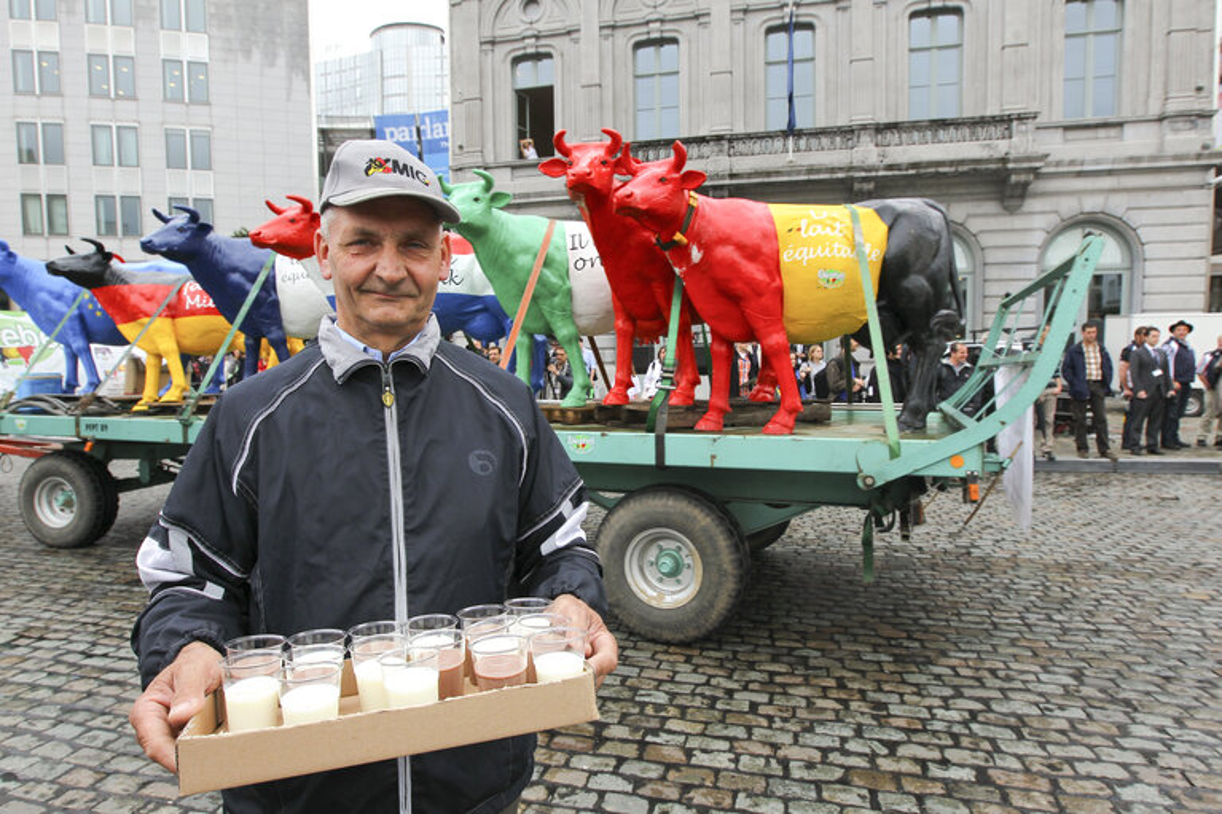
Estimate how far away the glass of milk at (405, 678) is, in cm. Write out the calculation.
Edge pixels: (409, 646), (409, 707)
Real size ~ 10.7 cm
Apparent size = 707 - 646 = 61 px
Focal length ~ 750 px
Distance = focal length * real size / apparent size = 750 * 10.7 / 61 = 131.6 cm
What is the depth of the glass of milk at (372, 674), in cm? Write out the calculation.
Edge pixels: (376, 632), (376, 711)
Real size ~ 14.2 cm
Apparent size = 711 - 632 = 79 px
Distance = focal length * real size / apparent size = 750 * 14.2 / 79 = 134.8 cm
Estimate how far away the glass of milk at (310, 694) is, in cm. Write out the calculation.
Edge pixels: (310, 663), (310, 724)
Real size ~ 10.4 cm
Apparent size = 724 - 663 = 61 px
Distance = focal length * real size / apparent size = 750 * 10.4 / 61 = 127.9 cm
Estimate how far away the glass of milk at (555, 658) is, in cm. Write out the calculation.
Edge pixels: (558, 626), (558, 681)
Real size ~ 10.5 cm
Apparent size = 681 - 626 = 55 px
Distance = focal length * real size / apparent size = 750 * 10.5 / 55 = 143.2 cm
